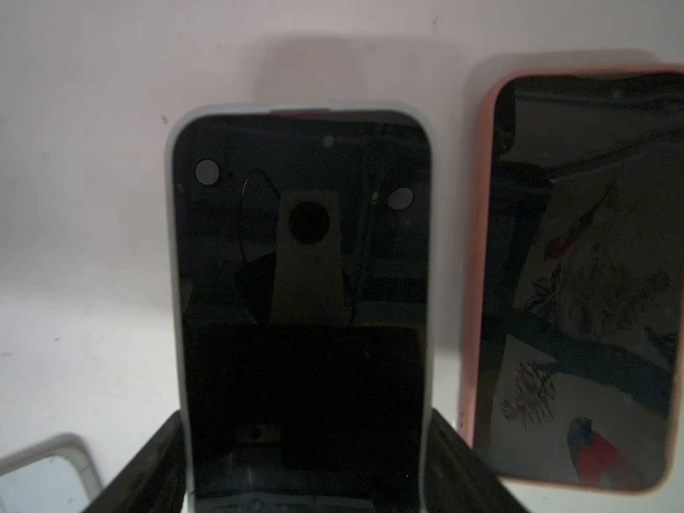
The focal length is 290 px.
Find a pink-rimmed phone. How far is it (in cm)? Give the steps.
Position in the image: (585, 279)
Edge pixels: (568, 485), (603, 74)
Size in the image = sqrt((603 - 568)^2 + (485 - 74)^2) = 412 px
True size: about 14.6 cm
Distance from the camera = focal length * true size / size in the image = 290 * 14.6 / 412 = 10.3 cm
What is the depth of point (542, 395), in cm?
11.5
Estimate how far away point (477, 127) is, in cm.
11.7
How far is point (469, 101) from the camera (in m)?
0.12
